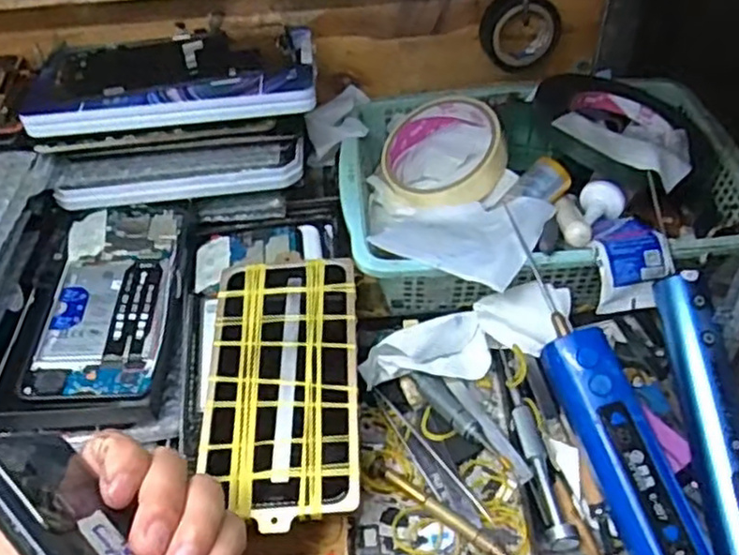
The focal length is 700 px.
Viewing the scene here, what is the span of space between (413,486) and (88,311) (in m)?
0.220

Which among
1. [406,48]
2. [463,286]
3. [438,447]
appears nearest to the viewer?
[438,447]

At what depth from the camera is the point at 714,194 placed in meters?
0.475

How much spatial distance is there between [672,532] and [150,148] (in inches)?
15.56

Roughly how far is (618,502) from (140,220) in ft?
1.143

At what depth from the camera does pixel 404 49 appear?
0.518 m

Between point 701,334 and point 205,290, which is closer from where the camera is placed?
point 701,334

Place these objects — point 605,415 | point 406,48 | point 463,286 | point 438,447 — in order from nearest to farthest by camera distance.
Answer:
point 605,415
point 438,447
point 463,286
point 406,48

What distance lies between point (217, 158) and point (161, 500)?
0.261m

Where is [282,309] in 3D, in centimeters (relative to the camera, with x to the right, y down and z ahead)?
(-5.3, 2.0, 42.3)

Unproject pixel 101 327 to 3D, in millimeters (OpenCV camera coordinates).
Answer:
(-159, 30, 416)

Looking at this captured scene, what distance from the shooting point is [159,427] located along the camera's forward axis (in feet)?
1.300

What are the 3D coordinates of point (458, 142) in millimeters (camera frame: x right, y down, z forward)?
(66, -99, 511)

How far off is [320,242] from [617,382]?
216 mm

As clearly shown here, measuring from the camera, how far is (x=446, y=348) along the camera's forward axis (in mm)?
437

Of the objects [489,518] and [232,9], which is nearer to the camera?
[489,518]

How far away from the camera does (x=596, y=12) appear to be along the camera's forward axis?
512mm

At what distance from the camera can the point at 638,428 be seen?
35.3cm

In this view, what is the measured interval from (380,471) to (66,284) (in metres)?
0.227

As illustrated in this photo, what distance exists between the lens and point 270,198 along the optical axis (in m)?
0.502

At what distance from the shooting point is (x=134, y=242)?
18.48 inches

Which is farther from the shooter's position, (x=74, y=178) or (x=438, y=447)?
(x=74, y=178)

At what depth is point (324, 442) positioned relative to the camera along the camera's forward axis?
14.50 inches
